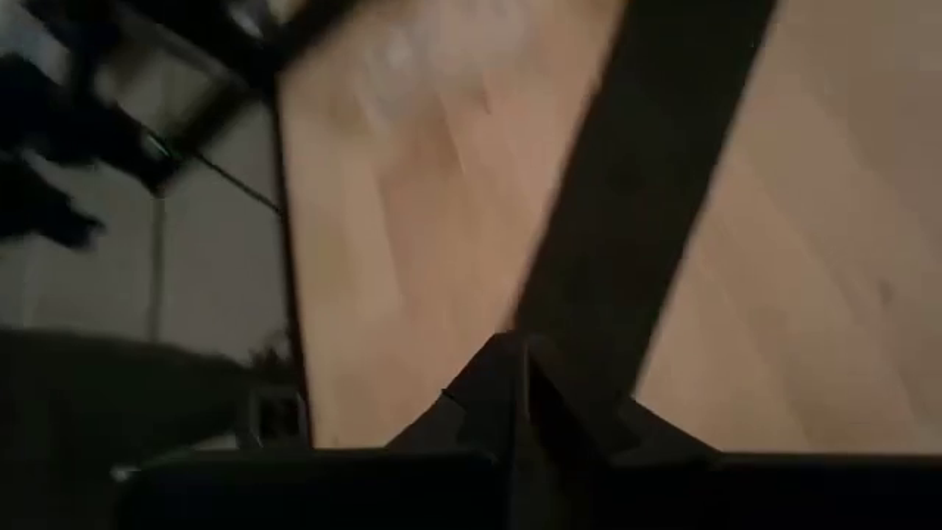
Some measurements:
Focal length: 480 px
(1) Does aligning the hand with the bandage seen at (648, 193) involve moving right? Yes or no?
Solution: yes
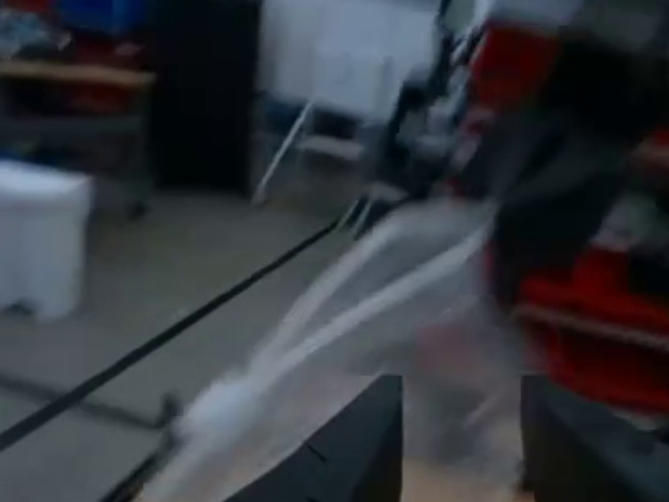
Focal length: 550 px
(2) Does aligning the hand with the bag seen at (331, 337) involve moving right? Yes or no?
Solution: no
